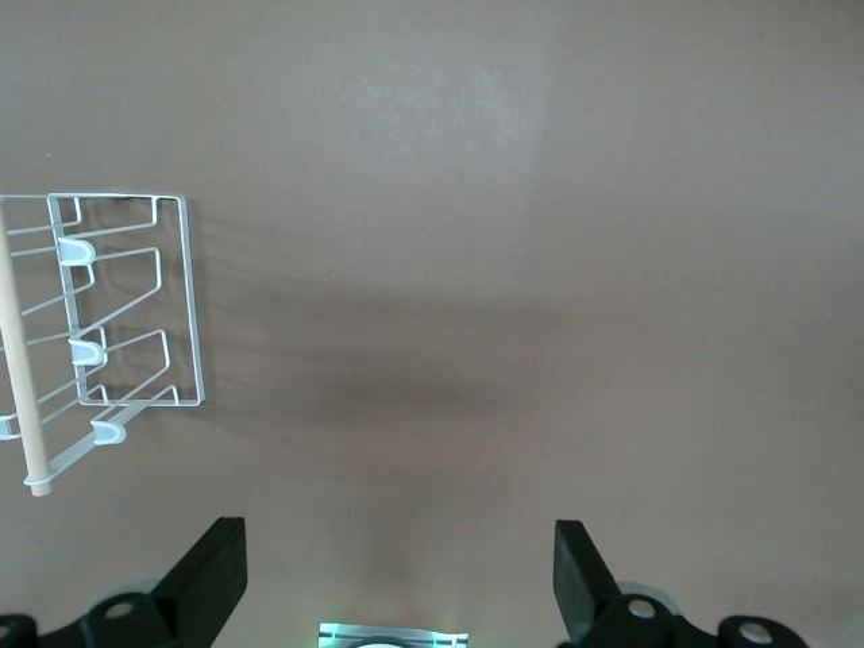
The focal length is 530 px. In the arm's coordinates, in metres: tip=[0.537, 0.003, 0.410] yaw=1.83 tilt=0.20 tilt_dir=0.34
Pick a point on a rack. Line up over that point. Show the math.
Rack: pixel (78, 253)
Going straight down, the gripper lands at: (419, 278)
Offset right in the picture: about -0.254 m
Offset up in the picture: about 0.054 m
Picture right, in the arm's axes = (cos(yaw), sin(yaw)) = (cos(1.83), sin(1.83)) = (-0.256, 0.967)
Picture up, in the arm's axes = (-sin(yaw), cos(yaw)) = (-0.967, -0.256)
Move = offset right * picture right + offset up * picture up = -0.254 * (-0.256, 0.967) + 0.054 * (-0.967, -0.256) = (0.013, -0.259) m
Goal = tip + move = (0.537, 0.003) + (0.013, -0.259) = (0.550, -0.256) m
Length of the move = sqrt(0.013^2 + (-0.259)^2) = 0.259 m
Lined up to begin with (within 0.02 m)? 0.259 >= 0.02, so no
